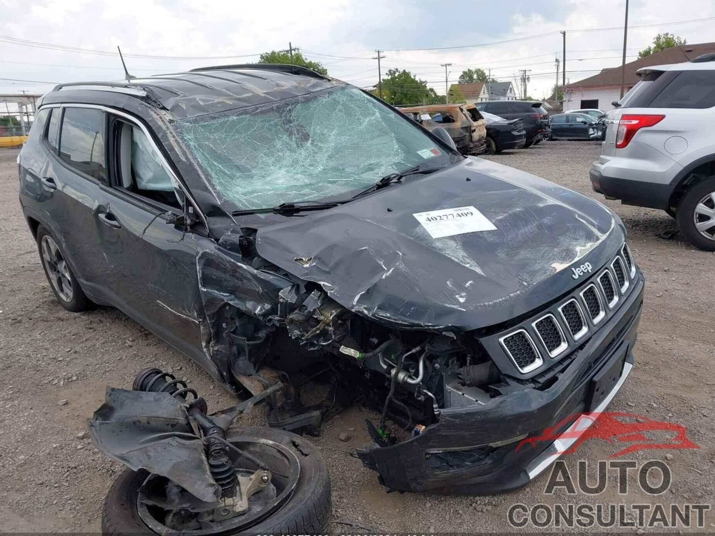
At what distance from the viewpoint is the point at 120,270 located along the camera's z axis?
12.3ft

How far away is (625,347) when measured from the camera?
2.81 metres

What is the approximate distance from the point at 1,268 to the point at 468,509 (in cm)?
610

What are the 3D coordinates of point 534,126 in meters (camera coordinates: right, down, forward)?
(5.64, -4.49, 18.60)

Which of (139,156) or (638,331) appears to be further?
(638,331)

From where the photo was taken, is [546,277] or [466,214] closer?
[546,277]

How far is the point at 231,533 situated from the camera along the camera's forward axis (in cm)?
220

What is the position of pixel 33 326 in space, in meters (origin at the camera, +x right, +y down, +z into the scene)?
(-2.72, 0.49, 4.91)

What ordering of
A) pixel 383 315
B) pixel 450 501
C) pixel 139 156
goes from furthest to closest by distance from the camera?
pixel 139 156
pixel 450 501
pixel 383 315

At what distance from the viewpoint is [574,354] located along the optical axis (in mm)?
2425

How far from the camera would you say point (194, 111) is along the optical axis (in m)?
3.41

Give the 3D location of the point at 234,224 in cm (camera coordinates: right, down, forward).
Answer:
(-60, -21, 287)

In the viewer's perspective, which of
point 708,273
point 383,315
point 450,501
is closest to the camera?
point 383,315

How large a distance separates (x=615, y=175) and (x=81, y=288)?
5.28 meters

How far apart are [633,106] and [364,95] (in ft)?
11.3

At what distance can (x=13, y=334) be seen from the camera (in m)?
4.79

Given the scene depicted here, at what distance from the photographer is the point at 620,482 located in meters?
2.74

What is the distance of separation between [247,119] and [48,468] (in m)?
2.23

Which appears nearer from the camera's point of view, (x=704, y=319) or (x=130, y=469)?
(x=130, y=469)

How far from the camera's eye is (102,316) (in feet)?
16.4

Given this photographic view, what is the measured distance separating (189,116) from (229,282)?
1.17 metres

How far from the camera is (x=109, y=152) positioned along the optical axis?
374cm

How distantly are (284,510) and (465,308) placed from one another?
3.42 ft
